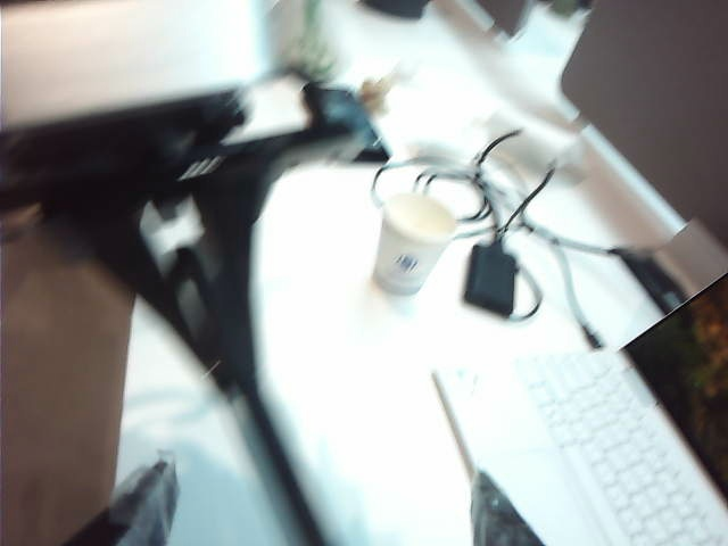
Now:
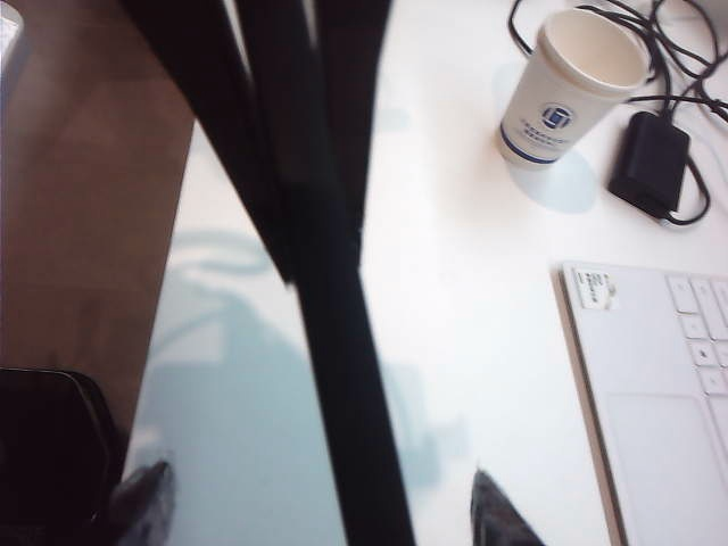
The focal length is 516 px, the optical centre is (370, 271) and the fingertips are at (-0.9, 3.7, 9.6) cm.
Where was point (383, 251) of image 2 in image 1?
[296, 377]
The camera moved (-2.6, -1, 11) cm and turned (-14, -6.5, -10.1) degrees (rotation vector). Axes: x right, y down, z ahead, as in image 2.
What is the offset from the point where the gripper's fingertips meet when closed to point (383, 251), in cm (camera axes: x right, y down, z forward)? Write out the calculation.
In image 1: (296, 377)
Lens distortion: small
Without the rotation = (296, 377) rotated by (14, 6.5, 10.1) degrees = (350, 240)
Shift in x = 350 - 383 = -33 px
Pixels from centre = 350 - 370 = -20 px
Depth = (focal length * move right - pixels from centre * move ahead) / shift = (516 * (-2.6) - (-20) * 11) / (-33) = (-1341.6 - (-220)) / (-33) = -1121.6 / (-33) = 34.0 cm
Right of the camera = (x - centre x) * depth / focal length = (383 - 370) * 34.0 / 516 = 0.9 cm
Down from the camera = (y - centre y) * depth / focal length = (251 - 271) * 34.0 / 516 = -1.3 cm
From the fingertips = (right, down, depth) - fingertips = (0.9, -1.3, 34.0) - (-0.9, 3.7, 9.6) = (1.8, -5.0, 24.4) cm
Is that point where the fingertips would close? no
